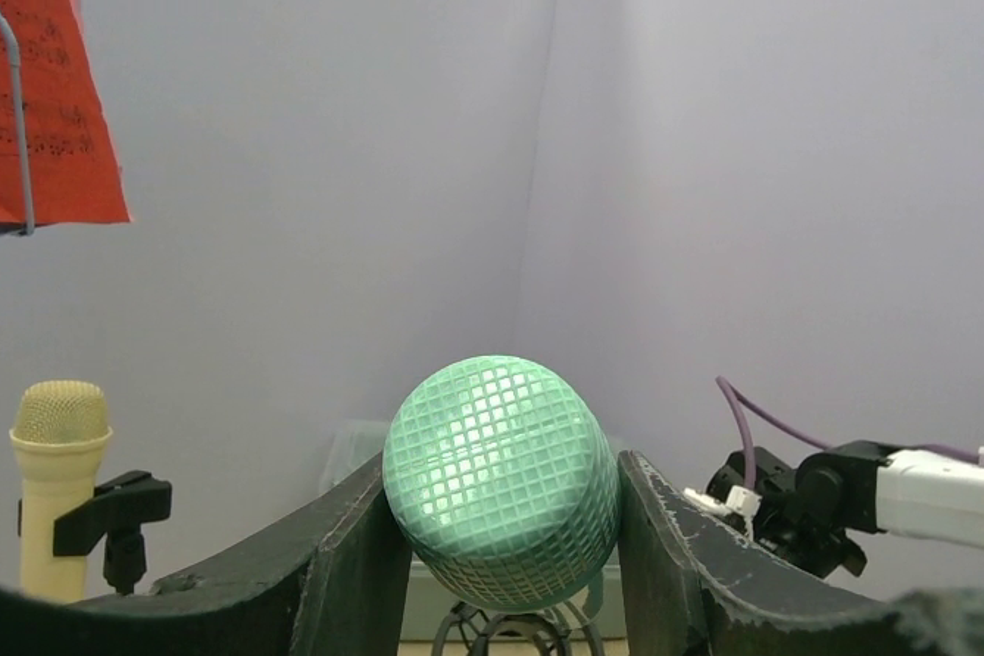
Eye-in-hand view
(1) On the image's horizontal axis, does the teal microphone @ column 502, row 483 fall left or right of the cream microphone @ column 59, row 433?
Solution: Right
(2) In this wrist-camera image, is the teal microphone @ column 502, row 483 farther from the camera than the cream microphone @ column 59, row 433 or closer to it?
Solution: Closer
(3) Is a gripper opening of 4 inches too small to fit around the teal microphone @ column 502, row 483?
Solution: No
